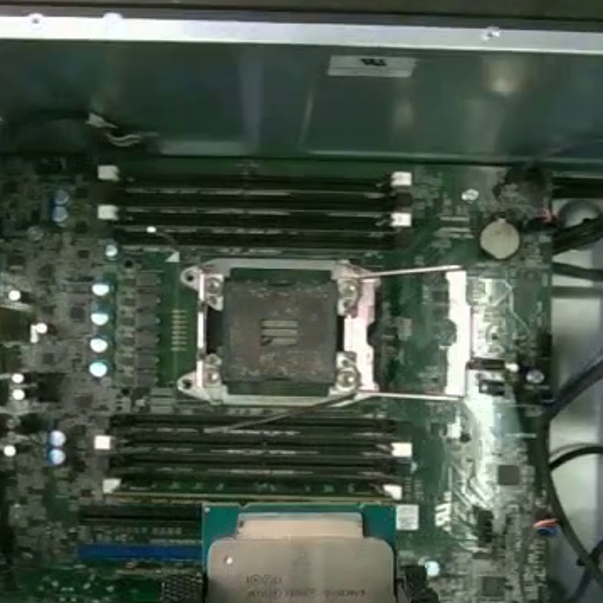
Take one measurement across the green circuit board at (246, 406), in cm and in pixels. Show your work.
Physical span ≈ 26.0 cm
Edge pixels: (23, 402), (522, 412)
Span in the image = √((522 - 23)² + (412 - 402)²) = 499 px
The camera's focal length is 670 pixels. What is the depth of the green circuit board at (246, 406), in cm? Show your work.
Distance = focal length · physical span / span in the image = 670 · 26.0 / 499 = 34.9 cm
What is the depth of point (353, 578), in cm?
15.2
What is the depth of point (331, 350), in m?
0.346
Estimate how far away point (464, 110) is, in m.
0.273
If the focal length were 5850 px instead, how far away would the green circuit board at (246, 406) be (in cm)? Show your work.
Distance = focal length · physical span / span in the image = 5850 · 26.0 / 499 = 304.8 cm
